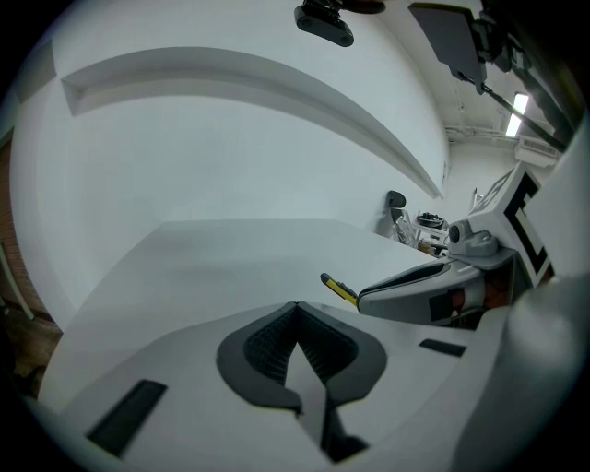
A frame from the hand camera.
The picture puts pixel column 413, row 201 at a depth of 1.626 meters.
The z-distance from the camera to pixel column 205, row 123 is 0.440 meters.
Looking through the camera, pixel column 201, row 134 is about 0.451 meters away.
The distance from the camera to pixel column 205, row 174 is 0.519 meters.
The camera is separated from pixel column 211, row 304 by 0.179 meters.
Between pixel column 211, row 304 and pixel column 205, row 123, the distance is 0.692 meters.
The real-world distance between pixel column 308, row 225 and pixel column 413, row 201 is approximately 1.933 meters.
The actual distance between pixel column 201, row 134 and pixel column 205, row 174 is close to 0.182 meters.
